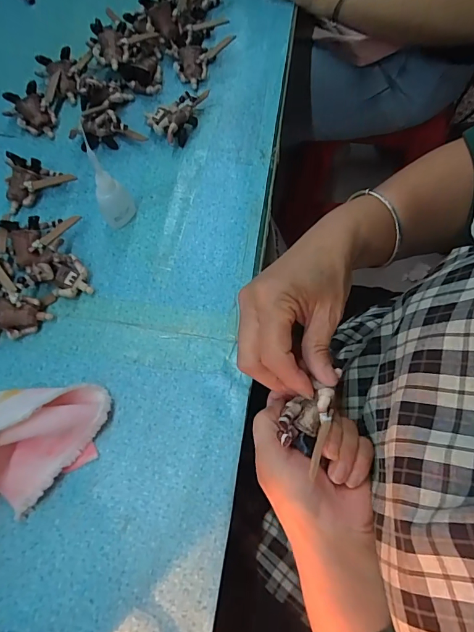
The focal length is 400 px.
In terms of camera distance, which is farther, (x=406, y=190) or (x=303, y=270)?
(x=406, y=190)

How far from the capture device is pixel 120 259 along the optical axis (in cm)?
40.9

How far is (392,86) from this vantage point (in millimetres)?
713

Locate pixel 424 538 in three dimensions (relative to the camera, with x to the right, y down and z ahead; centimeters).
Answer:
(8.8, 10.4, 18.8)

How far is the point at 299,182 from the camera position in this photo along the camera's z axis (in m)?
1.11

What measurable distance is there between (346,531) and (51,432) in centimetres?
23.4

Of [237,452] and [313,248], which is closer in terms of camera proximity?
[313,248]

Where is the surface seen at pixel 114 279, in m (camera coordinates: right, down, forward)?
(-0.123, -0.036, 0.401)

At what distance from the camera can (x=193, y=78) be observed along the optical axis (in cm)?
48.2

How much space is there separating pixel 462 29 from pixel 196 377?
560 mm

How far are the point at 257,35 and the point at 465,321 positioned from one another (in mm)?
485

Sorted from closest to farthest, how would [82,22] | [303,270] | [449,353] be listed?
[449,353] → [303,270] → [82,22]

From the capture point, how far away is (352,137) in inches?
32.15

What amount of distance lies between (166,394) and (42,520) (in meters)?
0.14

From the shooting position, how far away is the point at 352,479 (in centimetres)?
26.7

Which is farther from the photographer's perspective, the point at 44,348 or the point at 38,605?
the point at 44,348

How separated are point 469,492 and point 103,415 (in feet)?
0.89

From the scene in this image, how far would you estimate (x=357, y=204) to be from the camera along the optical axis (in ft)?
1.04

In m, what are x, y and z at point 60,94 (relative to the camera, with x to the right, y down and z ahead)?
(-0.209, -0.263, 0.475)

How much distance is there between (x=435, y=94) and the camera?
743 millimetres

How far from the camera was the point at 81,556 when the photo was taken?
1.051ft

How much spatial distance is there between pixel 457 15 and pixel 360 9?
120 millimetres

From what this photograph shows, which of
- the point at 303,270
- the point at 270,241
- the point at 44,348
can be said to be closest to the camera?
the point at 303,270
